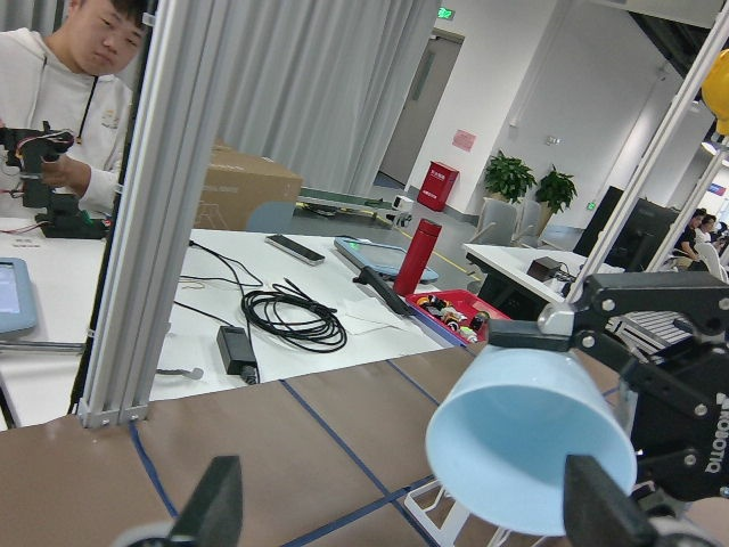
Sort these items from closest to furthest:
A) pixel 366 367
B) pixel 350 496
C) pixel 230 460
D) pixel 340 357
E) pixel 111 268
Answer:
pixel 230 460 < pixel 111 268 < pixel 350 496 < pixel 366 367 < pixel 340 357

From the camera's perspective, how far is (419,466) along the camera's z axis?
0.714 meters

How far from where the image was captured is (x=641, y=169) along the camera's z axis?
1.278 metres

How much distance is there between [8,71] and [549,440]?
4.987 ft

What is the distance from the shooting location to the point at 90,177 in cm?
134.4

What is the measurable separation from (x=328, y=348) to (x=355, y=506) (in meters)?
0.475

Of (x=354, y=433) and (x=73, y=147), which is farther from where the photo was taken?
(x=73, y=147)

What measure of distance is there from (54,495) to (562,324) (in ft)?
1.568

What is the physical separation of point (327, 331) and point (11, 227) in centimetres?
65.3

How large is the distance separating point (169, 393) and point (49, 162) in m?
0.669

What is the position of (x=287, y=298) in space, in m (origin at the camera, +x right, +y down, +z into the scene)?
(-0.177, 0.049, 1.173)

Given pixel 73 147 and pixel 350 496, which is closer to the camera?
pixel 350 496

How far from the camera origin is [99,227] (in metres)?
1.137

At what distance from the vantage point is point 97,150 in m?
1.442

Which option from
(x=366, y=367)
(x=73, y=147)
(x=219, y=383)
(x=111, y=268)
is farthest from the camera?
(x=73, y=147)

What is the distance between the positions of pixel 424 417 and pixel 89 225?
809 mm

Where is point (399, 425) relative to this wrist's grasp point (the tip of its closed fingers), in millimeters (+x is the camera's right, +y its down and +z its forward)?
(35, 165, 625)

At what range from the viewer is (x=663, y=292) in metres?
0.247

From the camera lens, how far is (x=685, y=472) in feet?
0.868

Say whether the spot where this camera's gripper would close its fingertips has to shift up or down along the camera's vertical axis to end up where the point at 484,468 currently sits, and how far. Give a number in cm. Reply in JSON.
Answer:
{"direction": "down", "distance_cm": 3.8}

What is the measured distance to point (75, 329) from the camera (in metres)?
0.827

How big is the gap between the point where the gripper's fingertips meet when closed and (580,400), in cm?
8.9

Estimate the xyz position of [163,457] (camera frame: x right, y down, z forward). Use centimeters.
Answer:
(-21.9, 19.5, 56.8)

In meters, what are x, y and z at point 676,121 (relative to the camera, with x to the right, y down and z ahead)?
(0.726, -0.363, 1.239)

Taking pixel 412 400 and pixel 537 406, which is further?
pixel 412 400

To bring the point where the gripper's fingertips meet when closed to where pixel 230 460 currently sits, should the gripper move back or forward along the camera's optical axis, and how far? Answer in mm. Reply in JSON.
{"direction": "back", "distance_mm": 21}

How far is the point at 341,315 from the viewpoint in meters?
1.225
